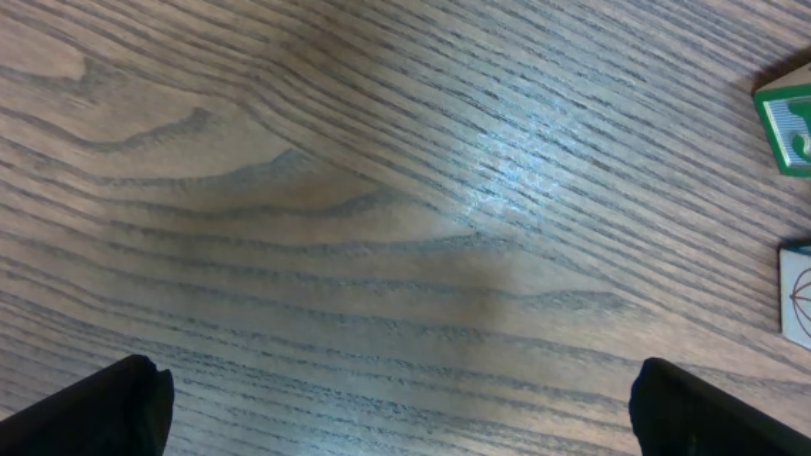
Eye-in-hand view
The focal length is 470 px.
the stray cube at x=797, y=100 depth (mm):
126
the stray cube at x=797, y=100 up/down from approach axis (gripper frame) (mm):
up: 46
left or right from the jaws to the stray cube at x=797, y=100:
right
